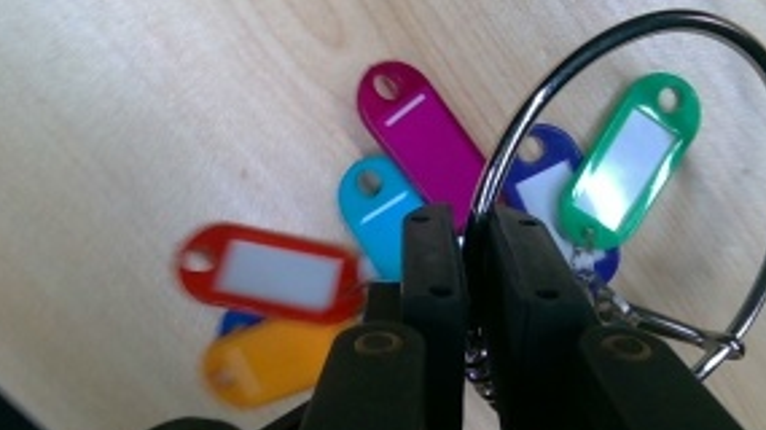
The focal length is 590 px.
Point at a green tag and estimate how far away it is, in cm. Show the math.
Position in the image: (608, 194)
Edge pixels: (578, 246), (682, 79)
Span in the image = √((682 - 578)² + (246 - 79)²) = 197 px
Physical span ≈ 4.9 cm
Distance from the camera = focal length × physical span / span in the image = 590 × 4.9 / 197 = 14.7 cm
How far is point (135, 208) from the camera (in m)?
0.151
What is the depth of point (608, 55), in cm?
14.5
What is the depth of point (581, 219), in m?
0.150
